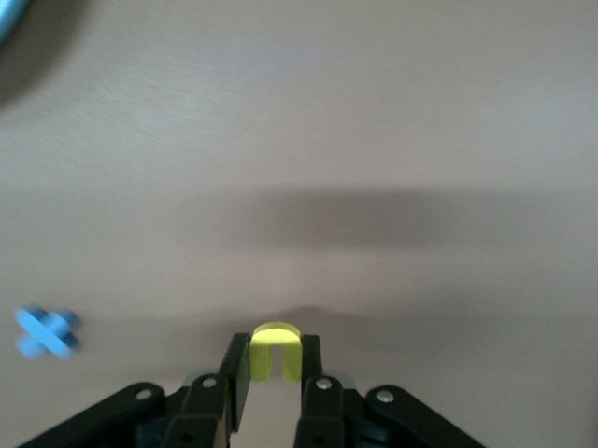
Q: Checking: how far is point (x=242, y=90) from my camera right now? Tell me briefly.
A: Relative to the camera, point (x=242, y=90) sits at a depth of 17.4 centimeters.
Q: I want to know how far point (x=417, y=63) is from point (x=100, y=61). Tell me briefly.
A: As the crow flies, point (x=417, y=63) to point (x=100, y=61) is 15.2 centimeters.
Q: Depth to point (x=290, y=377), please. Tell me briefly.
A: Point (x=290, y=377) appears at a camera distance of 14.9 centimeters.
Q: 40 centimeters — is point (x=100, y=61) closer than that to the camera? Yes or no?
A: Yes
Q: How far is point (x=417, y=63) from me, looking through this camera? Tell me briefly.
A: Relative to the camera, point (x=417, y=63) sits at a depth of 17.3 centimeters.
